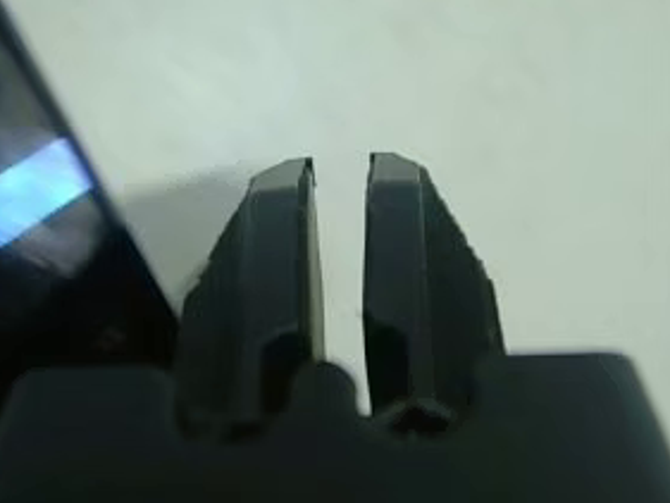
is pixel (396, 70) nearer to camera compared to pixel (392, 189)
no
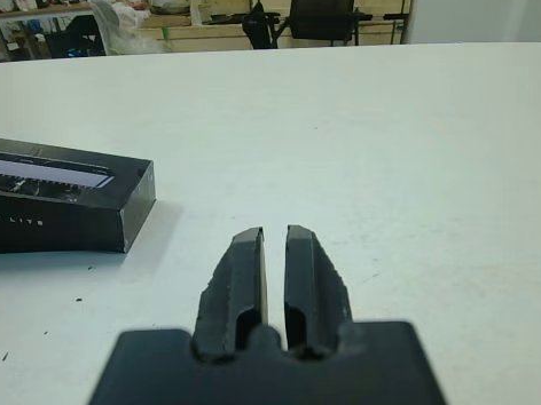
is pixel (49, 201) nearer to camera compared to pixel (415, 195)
yes
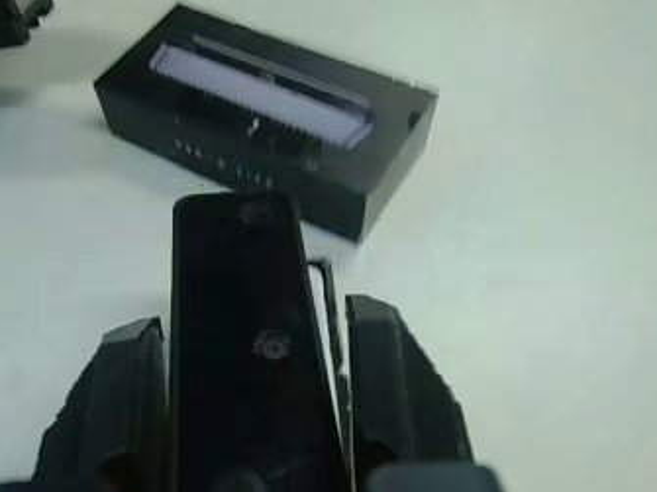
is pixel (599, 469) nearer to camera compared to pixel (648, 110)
yes
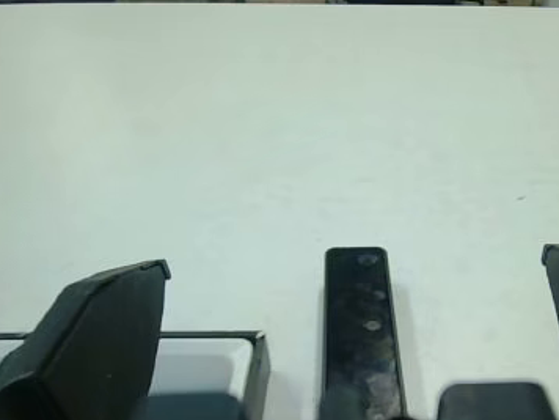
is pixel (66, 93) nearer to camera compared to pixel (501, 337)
no
